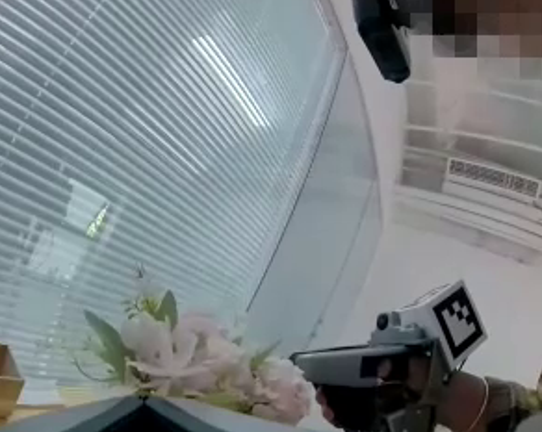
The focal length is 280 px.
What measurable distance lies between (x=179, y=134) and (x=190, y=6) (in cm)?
31.7

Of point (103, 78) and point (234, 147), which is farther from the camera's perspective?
point (234, 147)

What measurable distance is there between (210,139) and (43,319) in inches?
22.77

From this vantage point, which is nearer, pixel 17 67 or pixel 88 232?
pixel 17 67

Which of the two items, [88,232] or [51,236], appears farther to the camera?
[88,232]

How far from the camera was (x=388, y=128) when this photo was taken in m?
2.415

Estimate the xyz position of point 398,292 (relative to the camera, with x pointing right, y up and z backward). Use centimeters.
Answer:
(123.4, -66.8, -276.0)

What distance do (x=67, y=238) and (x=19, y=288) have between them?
13.3 centimetres

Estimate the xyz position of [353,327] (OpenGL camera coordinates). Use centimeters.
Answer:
(81.7, -99.3, -265.7)

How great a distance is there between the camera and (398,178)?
306.5 cm

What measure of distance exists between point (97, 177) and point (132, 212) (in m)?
0.112

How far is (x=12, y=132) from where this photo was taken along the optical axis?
0.313m

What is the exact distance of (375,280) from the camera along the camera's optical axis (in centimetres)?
286.3

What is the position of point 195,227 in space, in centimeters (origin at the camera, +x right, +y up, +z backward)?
(-18.9, -2.6, -71.4)

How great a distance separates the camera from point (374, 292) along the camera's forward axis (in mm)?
2804

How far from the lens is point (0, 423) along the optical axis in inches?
8.11

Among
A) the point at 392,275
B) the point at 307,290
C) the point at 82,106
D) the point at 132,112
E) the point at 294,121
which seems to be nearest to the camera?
the point at 82,106

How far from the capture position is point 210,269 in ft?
2.618

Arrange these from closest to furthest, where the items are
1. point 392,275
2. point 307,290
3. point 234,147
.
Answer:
1. point 234,147
2. point 307,290
3. point 392,275

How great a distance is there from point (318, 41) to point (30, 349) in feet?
4.702

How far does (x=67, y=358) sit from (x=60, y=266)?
0.737 feet

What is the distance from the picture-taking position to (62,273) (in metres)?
0.413

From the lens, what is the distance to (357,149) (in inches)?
69.18
